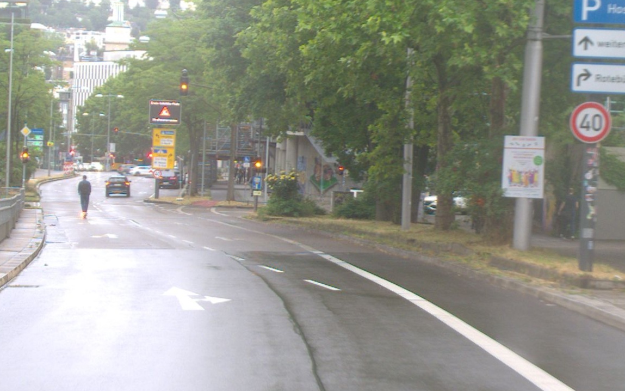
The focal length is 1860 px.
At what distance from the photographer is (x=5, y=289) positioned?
82.0 feet

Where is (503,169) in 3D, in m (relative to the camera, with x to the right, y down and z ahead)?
(3.88, -0.51, 37.81)

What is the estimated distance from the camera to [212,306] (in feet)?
74.7

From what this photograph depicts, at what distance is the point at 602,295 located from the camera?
24381mm

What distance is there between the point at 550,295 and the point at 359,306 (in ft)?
15.0

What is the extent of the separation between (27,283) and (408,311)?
23.3 ft

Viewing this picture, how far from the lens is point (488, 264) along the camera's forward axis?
1300 inches

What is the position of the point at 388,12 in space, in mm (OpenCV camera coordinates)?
(1339, -3197, 32858)

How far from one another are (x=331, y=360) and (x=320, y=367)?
0.95ft

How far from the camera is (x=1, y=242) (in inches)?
1399

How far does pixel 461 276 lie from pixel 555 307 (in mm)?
7275

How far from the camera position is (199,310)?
71.5 ft

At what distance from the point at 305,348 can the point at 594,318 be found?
6.01 meters

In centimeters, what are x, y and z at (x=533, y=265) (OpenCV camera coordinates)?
(373, 117, 3152)

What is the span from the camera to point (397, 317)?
2136 cm

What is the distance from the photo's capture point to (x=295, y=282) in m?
28.3

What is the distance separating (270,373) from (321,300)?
30.6 ft

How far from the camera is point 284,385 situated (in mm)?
13984
